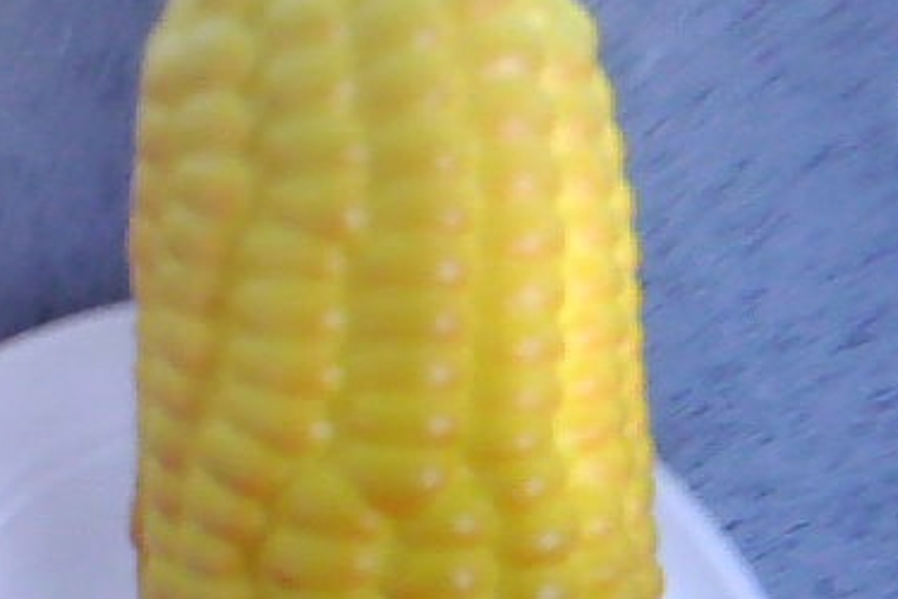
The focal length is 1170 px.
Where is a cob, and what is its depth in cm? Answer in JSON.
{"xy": [396, 521], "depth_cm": 8.6}
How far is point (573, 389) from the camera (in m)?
0.088
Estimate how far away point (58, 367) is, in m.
0.216
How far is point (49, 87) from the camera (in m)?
0.249
